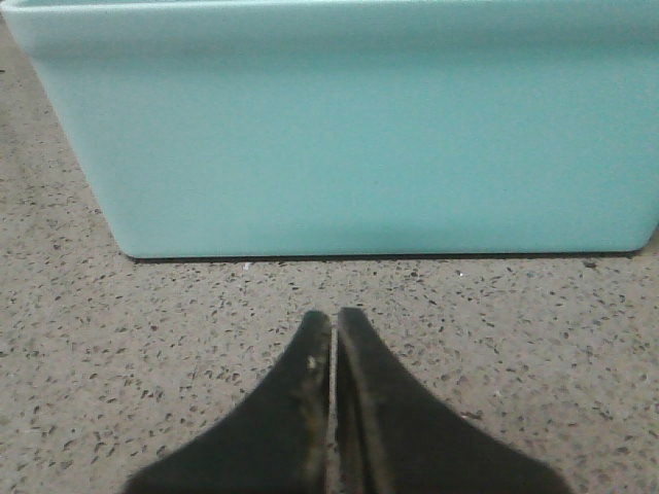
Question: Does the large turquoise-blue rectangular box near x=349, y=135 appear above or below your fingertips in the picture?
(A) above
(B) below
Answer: A

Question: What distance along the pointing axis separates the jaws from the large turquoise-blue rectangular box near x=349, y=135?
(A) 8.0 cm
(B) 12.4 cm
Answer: A

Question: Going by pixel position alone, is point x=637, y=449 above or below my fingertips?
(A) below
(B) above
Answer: A

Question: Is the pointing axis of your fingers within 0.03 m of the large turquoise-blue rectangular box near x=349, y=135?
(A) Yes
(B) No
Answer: B

